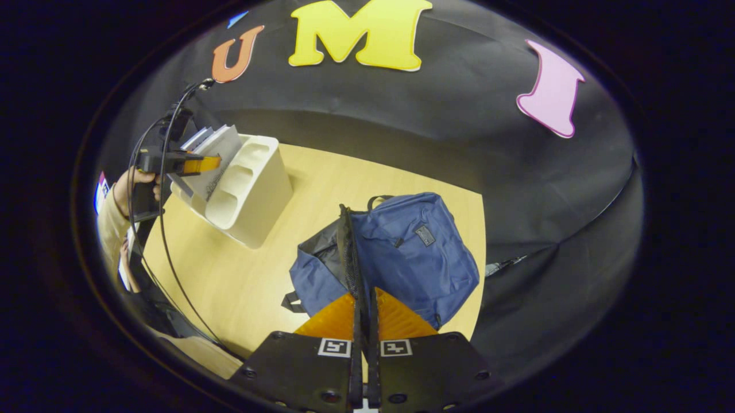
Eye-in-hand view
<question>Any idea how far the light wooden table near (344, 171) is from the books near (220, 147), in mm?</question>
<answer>370</answer>
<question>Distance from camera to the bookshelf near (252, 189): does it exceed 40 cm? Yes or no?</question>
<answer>No.</answer>
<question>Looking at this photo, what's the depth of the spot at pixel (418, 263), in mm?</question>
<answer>386</answer>
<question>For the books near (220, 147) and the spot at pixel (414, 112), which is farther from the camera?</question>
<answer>spot at pixel (414, 112)</answer>
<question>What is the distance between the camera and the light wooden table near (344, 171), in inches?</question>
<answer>21.9</answer>
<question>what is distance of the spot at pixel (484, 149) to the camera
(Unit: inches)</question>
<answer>15.1</answer>
